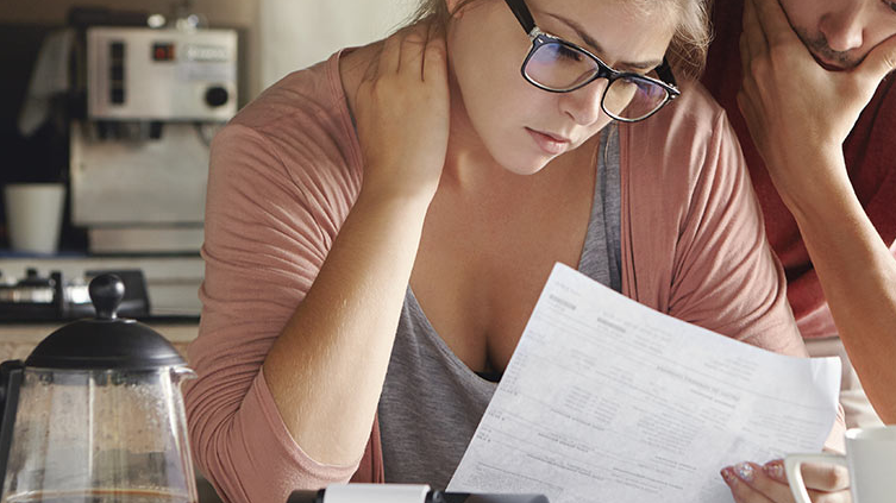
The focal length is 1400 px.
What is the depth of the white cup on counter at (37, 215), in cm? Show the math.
Edges: (34, 183), (34, 256)
Real size: about 16.9 cm
Apparent size = 256 - 183 = 73 px
Depth = focal length * real size / apparent size = 1400 * 16.9 / 73 = 324.1 cm
